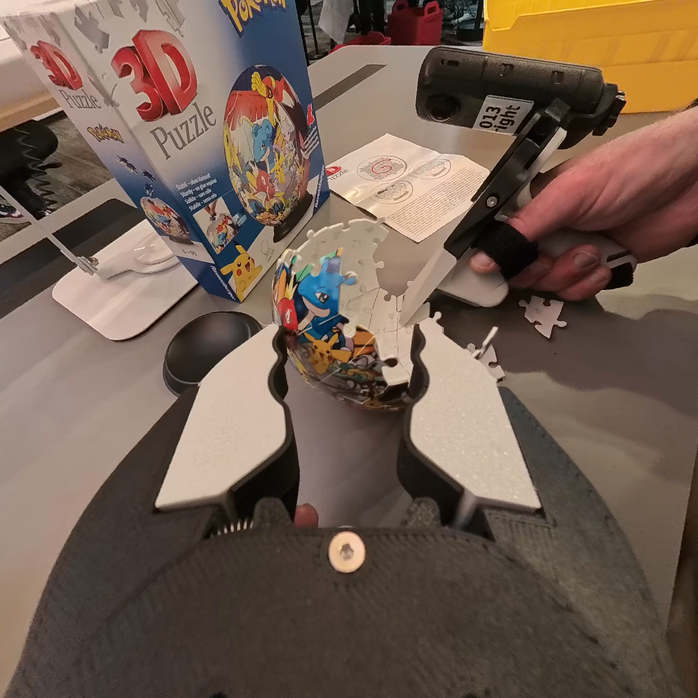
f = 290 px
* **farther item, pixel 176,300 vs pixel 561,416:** Pixel 176,300
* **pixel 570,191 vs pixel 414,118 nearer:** Pixel 570,191
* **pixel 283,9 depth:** 0.228 m
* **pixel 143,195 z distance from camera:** 0.207 m
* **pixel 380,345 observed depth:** 0.212 m
